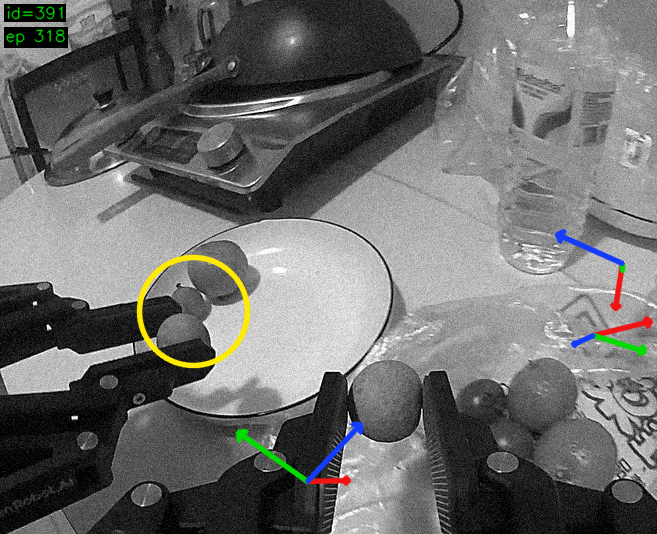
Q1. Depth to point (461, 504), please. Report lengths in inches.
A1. approximately 2.6 in

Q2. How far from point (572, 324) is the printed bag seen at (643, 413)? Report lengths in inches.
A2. approximately 3.0 in

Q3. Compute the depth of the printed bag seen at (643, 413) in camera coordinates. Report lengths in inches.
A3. approximately 7.2 in

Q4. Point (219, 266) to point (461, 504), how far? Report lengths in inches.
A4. approximately 9.6 in

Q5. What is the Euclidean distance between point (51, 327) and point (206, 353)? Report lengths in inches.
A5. approximately 2.8 in

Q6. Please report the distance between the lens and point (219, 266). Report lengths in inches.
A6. approximately 11.1 in

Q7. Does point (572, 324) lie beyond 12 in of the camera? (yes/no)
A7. no

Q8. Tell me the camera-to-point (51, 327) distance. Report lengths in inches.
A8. approximately 5.8 in

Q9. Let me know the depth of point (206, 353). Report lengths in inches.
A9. approximately 6.3 in

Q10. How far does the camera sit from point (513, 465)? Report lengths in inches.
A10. approximately 2.8 in

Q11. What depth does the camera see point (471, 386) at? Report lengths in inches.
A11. approximately 7.9 in

